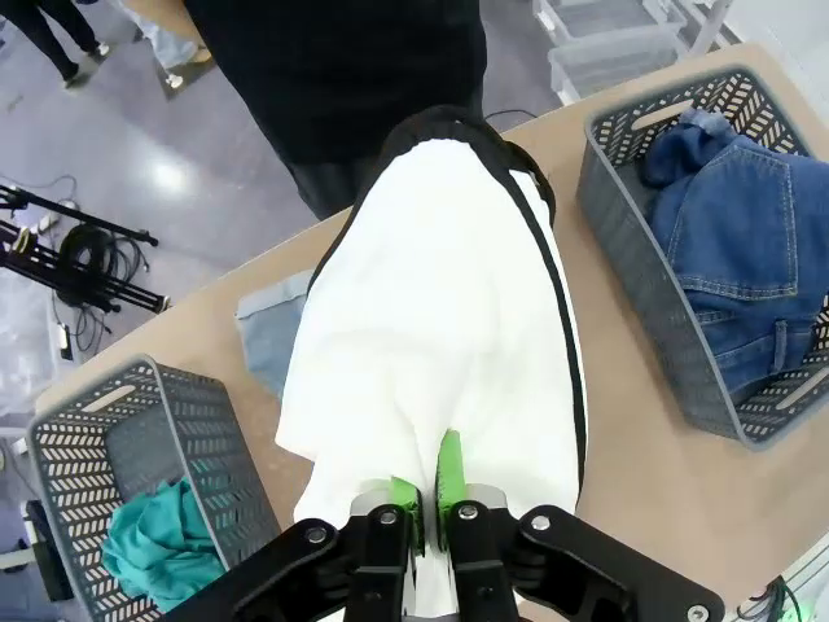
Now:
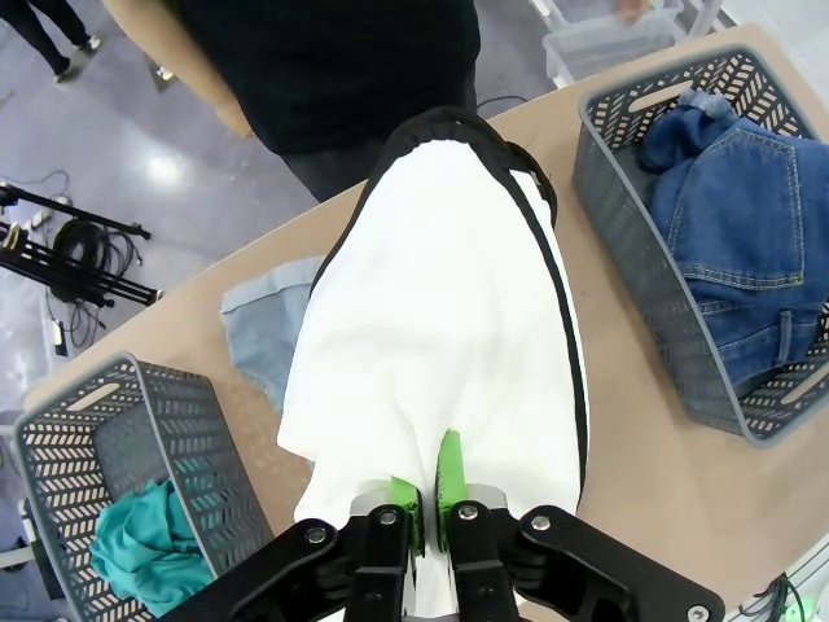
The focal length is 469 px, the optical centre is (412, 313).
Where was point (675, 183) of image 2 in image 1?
[675, 198]
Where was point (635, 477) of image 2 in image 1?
[635, 481]
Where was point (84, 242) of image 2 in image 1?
[91, 248]
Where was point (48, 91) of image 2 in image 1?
[56, 96]
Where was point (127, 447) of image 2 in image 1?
[139, 449]
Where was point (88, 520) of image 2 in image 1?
[99, 519]
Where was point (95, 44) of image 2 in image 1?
[104, 51]
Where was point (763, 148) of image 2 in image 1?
[759, 165]
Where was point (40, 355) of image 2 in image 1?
[45, 359]
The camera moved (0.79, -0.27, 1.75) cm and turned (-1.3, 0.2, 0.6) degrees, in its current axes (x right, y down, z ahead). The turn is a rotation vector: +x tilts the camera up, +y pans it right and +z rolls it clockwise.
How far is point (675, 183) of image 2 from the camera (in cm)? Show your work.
In image 1: (675, 198)
Lens distortion: too large to triangulate
Depth by eye ≈ 36.7 cm
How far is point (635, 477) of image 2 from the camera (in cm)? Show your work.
In image 1: (635, 481)
Lens distortion: too large to triangulate
Depth by eye ≈ 38.6 cm
